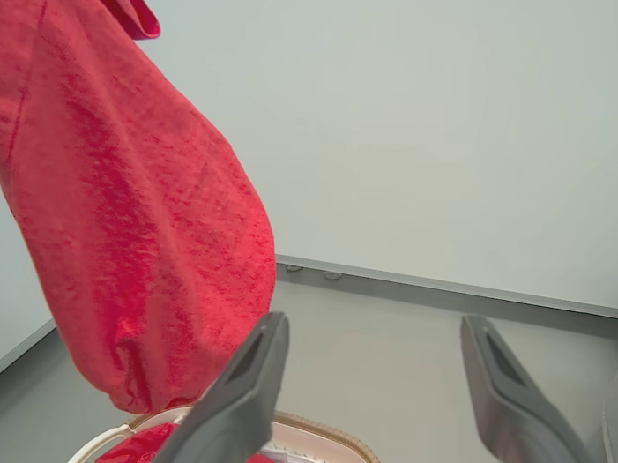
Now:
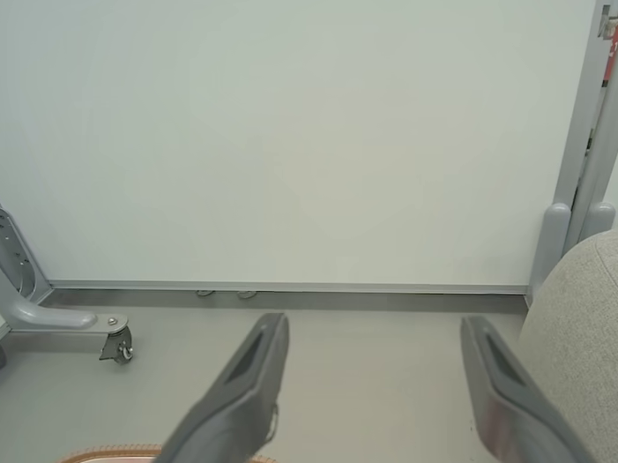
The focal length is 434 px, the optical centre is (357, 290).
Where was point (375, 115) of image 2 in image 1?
[497, 114]
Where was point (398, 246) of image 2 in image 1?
[494, 250]
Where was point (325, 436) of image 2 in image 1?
[397, 427]
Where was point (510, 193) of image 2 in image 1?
out of view
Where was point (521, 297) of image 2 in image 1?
out of view
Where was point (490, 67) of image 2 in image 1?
out of view
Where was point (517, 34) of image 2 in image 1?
out of view
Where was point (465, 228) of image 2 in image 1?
[570, 241]
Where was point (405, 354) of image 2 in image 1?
hidden
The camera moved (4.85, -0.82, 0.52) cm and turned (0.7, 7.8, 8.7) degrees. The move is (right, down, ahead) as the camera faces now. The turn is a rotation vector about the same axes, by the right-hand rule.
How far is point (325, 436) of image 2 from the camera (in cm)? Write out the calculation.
Same point in image 1: (397, 427)
Lens distortion: small
Corrected for the turn = (397, 427) rotated by (-0.7, -7.8, -8.7) degrees = (359, 429)
Parallax in x = 359 − 325 = 34 px
Pixels from centre = 359 − 357 = 2 px
Depth = (focal length × move right − pixels from centre × move ahead) / parallax = (434 × 4.85 − 2 × 0.52) / 34 = (2104.9 − 1.04) / 34 = 2103.86 / 34 = 61.9 cm
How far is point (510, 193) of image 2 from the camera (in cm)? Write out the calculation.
Same point in image 1: out of view, so can't triangulate
Estimated depth ≈ 67.4 cm
